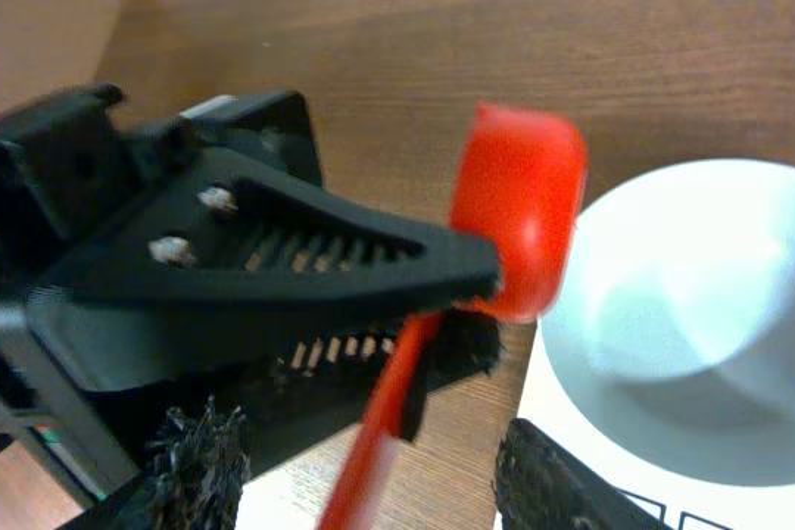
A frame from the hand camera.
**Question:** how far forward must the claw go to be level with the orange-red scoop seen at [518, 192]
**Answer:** Around 2.6 cm forward.

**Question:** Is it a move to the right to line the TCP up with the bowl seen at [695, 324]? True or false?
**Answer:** true

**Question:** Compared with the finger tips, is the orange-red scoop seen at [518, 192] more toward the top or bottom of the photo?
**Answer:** The orange-red scoop seen at [518, 192] is closer to the top edge than the finger tips.

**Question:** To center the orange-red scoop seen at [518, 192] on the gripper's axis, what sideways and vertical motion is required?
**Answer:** You'd move 3.0 cm right and 4.3 cm up.

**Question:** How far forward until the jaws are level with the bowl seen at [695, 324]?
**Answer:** 11.1 cm.

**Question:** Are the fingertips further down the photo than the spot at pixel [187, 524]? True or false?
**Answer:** False.

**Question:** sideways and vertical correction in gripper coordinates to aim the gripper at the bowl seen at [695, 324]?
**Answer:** Shift 14.2 cm right and 4.2 cm down.

